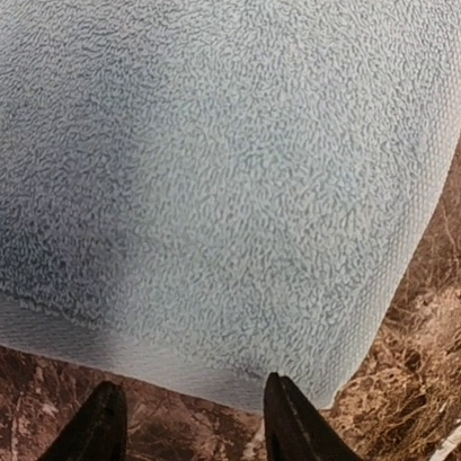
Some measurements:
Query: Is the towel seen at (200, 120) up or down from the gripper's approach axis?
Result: up
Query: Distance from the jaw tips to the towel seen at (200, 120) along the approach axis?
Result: 0.040 m
